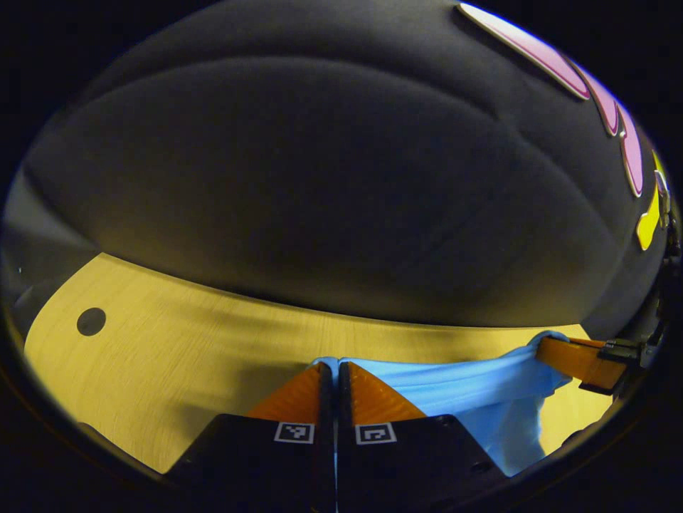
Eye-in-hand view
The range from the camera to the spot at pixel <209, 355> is 18 centimeters.
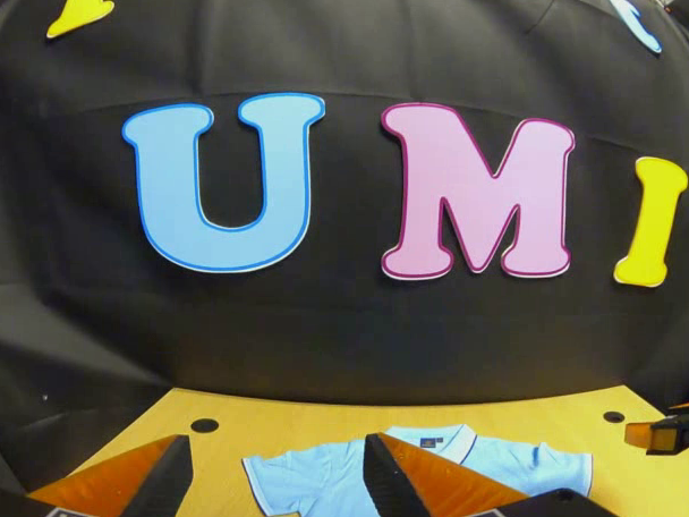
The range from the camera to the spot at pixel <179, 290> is 58 centimeters.
